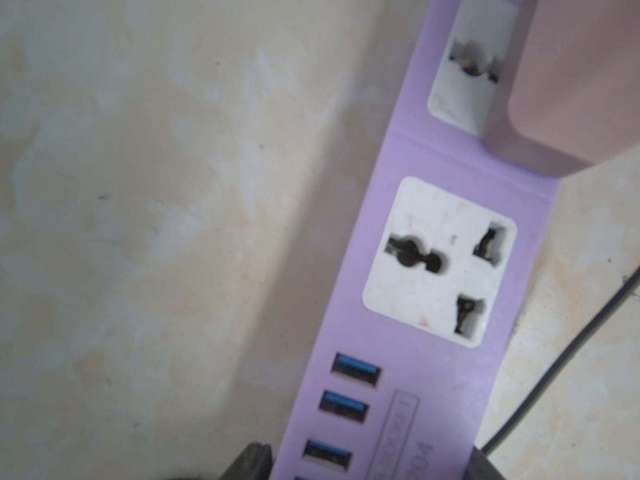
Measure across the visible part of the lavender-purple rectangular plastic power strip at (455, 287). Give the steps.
True size ~ 4.6 cm
Edge pixels: (346, 251), (519, 309)
Apparent size = sqrt((519 - 346)**2 + (309 - 251)**2) = 182 px
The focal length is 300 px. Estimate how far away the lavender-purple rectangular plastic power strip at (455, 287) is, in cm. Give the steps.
Depth = focal length * true size / apparent size = 300 * 4.6 / 182 = 7.6 cm
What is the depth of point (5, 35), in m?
0.086
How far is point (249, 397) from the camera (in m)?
0.096
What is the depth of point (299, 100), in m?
0.095
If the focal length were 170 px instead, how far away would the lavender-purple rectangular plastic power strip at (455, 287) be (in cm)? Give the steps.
Depth = focal length * true size / apparent size = 170 * 4.6 / 182 = 4.3 cm
